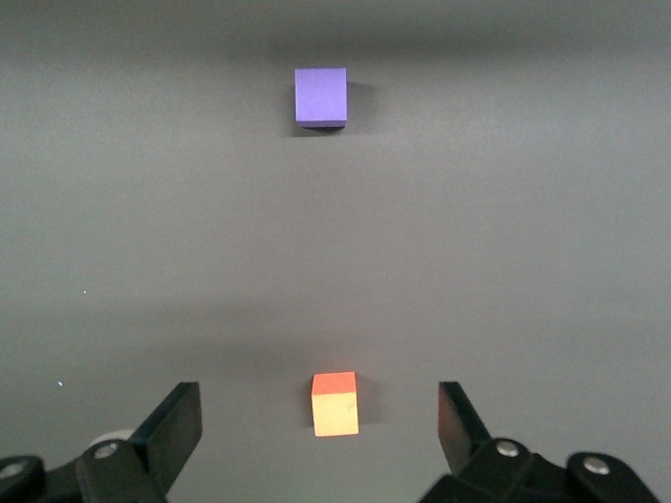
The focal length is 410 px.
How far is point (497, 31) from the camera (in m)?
0.528
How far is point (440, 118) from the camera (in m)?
0.546
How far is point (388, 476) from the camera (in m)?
0.637
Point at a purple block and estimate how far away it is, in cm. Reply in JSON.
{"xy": [320, 95], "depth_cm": 48.9}
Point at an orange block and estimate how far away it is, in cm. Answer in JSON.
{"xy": [336, 405], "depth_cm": 55.4}
